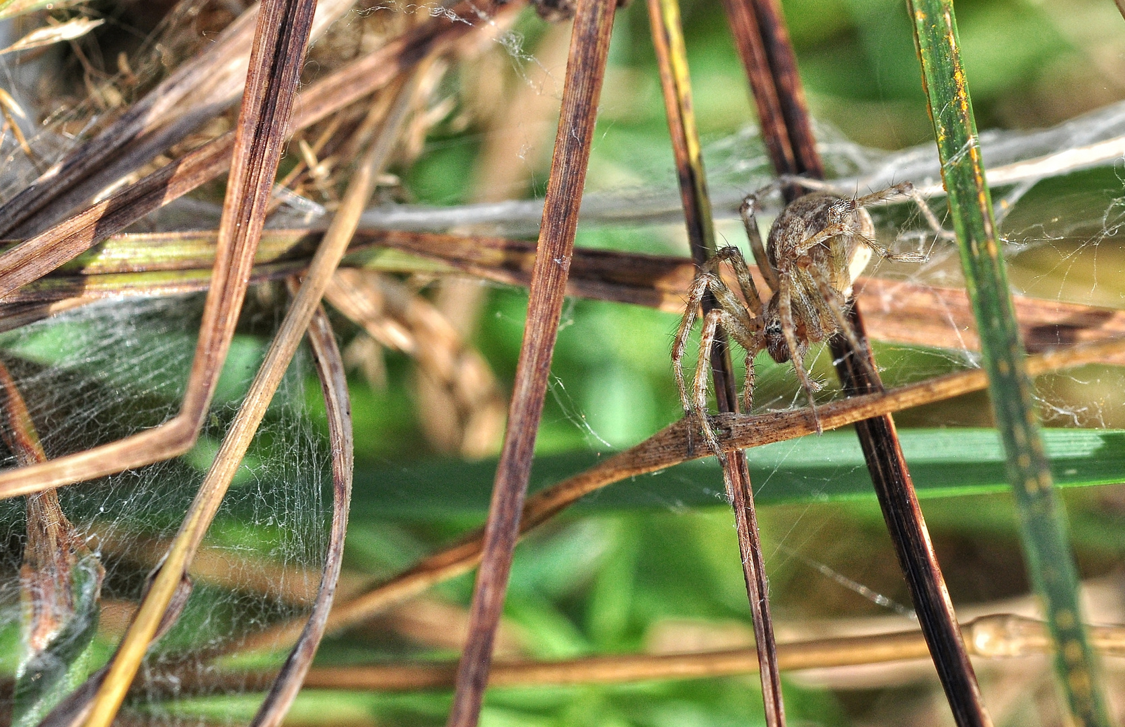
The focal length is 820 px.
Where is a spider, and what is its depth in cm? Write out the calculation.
Location: (793, 284)
Endpoints: (681, 401), (901, 182)
Apparent size = sqrt((901 - 681)^2 + (401 - 182)^2) = 310 px
Physical size ≈ 1.9 cm
Distance from the camera = focal length * physical size / apparent size = 820 * 1.9 / 310 = 5.0 cm
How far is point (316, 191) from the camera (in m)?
0.06
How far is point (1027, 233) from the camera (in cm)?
5.7
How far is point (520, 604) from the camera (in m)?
0.07
